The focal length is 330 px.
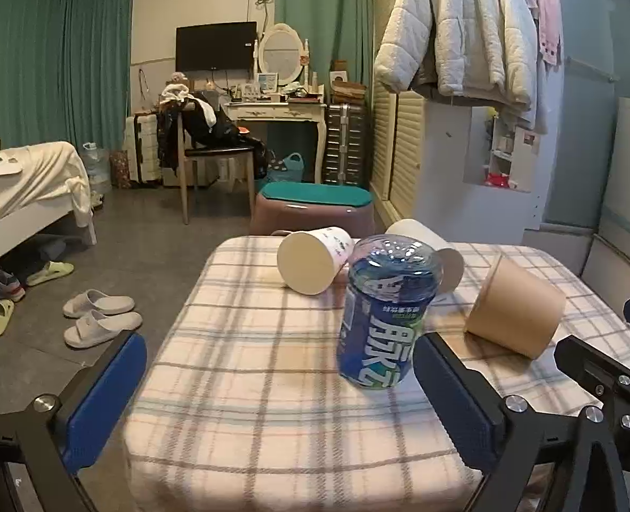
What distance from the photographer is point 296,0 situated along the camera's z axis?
7.028 ft

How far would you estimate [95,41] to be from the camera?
2241mm

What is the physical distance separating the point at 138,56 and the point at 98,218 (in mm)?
1724

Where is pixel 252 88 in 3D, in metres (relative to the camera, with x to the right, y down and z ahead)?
(-0.479, -1.350, 2.360)

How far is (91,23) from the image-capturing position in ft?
7.010

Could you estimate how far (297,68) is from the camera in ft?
7.718

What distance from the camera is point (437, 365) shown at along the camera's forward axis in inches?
3.64

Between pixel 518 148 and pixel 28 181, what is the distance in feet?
10.531

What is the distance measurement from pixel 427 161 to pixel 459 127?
0.660ft

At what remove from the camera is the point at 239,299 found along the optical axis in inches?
13.75

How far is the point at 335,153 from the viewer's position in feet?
7.646

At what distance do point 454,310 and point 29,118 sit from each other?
3.612m

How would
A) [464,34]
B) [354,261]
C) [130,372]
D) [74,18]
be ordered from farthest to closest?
[74,18], [464,34], [354,261], [130,372]

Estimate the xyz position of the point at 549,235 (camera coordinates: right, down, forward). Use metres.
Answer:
(1.240, -0.088, 1.402)

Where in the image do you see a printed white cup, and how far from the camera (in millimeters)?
(315, 260), 351 millimeters

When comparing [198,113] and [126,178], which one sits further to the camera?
[126,178]

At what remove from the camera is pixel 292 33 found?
2.206 meters

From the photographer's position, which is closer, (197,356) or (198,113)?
(197,356)
